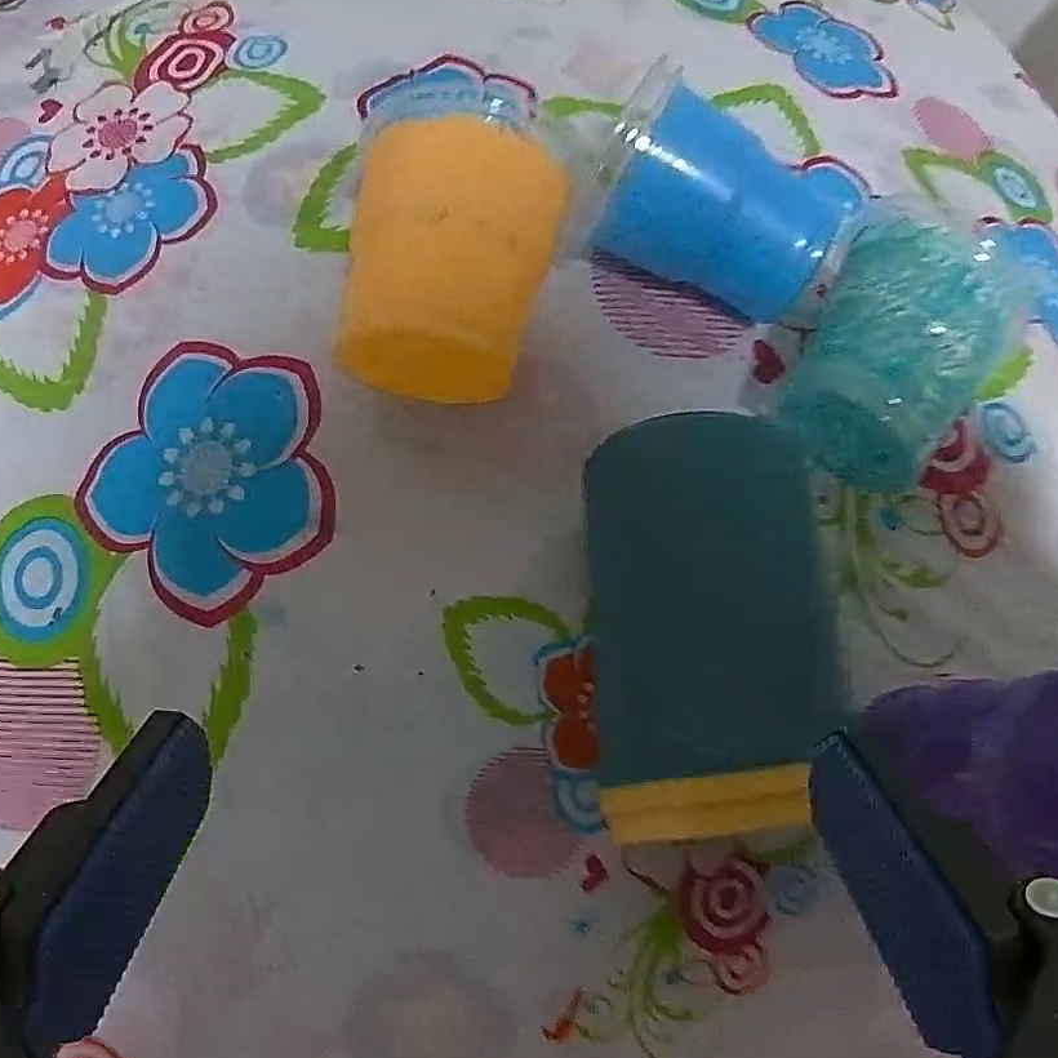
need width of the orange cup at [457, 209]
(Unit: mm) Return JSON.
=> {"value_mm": 58}
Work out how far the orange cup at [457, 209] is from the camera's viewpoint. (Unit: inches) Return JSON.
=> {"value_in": 8.3}
